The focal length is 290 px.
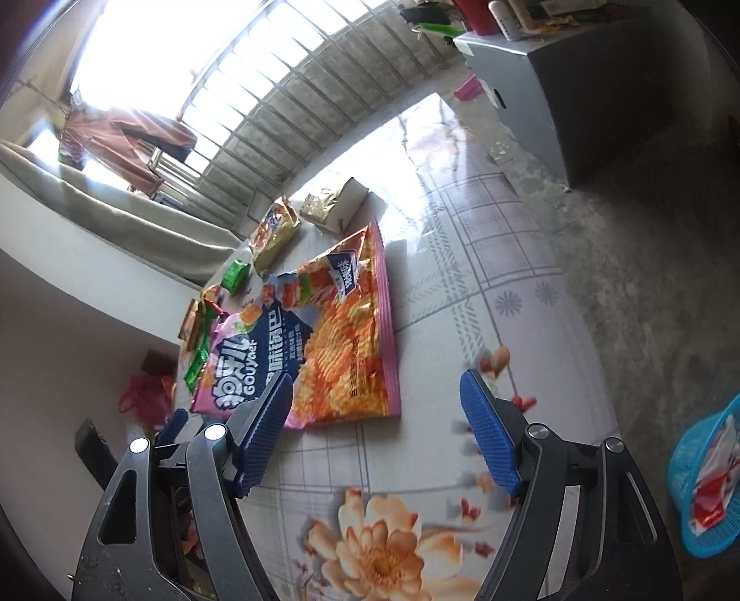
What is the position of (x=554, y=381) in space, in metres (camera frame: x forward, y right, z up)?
(0.110, 0.082, -0.036)

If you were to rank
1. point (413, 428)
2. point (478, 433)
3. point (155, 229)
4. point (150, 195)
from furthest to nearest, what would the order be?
point (150, 195)
point (155, 229)
point (413, 428)
point (478, 433)

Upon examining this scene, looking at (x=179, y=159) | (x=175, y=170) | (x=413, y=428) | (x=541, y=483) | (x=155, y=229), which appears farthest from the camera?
(x=175, y=170)

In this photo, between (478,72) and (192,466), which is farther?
(478,72)

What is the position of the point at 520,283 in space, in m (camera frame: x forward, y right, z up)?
(0.139, 0.077, 0.011)

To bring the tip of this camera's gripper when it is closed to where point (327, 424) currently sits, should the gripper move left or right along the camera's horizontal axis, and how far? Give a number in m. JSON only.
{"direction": "left", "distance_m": 0.036}

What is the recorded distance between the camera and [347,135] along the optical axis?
5.327 ft

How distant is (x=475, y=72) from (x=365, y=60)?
3.559 feet

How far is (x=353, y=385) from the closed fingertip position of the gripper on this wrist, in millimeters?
40

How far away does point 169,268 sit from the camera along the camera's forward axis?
40.43 inches

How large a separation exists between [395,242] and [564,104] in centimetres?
55.4

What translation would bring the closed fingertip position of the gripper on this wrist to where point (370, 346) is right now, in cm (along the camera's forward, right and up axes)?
(3.8, -0.5, 1.1)

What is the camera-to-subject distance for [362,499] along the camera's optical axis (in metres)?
0.143

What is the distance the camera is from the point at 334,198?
0.802 ft

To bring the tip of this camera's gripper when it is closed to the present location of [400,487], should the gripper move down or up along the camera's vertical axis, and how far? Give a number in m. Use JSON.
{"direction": "down", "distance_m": 0.064}

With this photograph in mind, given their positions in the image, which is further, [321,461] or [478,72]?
[478,72]

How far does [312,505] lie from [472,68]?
970mm

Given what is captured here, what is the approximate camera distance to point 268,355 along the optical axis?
241 millimetres

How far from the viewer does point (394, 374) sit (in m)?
0.162

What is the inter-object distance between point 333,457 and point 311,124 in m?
1.953

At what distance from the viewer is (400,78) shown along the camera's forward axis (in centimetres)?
135.6

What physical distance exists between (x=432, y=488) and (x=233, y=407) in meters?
0.171

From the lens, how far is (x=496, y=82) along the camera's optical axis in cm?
52.7

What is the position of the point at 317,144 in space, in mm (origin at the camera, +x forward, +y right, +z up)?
(1709, -420, 1101)

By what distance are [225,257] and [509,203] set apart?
1328 millimetres

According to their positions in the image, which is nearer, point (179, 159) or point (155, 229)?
point (155, 229)

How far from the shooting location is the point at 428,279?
0.578 ft
